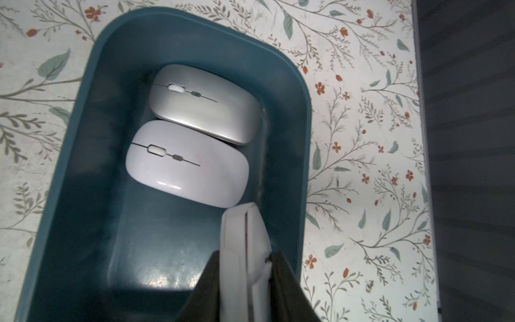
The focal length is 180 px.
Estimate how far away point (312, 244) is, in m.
0.220
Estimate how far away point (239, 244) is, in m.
0.067
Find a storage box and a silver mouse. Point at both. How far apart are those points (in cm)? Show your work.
Storage box: at (83, 144), depth ≈ 11.3 cm
Silver mouse: at (203, 102), depth ≈ 17.1 cm
Offset in the image plane ≈ 7.3 cm
Depth offset = 17.1 − 11.3 = 5.8 cm
Straight-line distance = √(offset in the image plane² + depth offset²) = √(7.3² + 5.8²) = 9.3 cm
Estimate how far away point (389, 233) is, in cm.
26.0
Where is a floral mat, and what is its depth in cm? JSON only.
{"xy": [348, 139], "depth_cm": 25.6}
